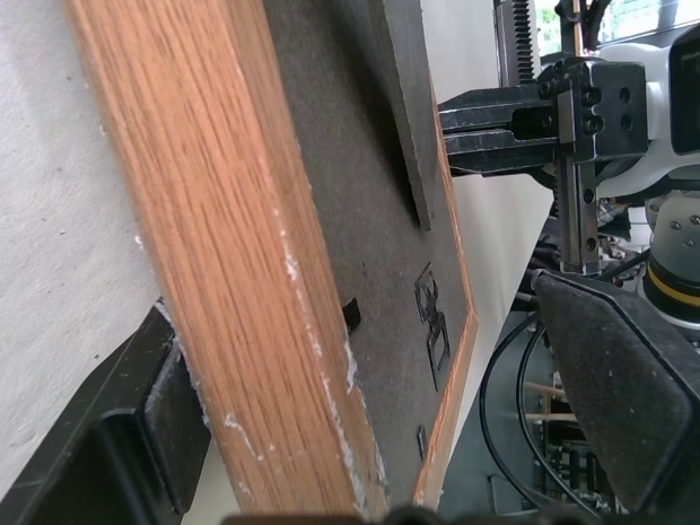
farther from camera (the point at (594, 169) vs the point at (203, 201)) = The point at (594, 169).
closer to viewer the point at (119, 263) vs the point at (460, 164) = The point at (119, 263).
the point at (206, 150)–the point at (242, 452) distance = 47 mm.
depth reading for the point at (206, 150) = 62 mm.
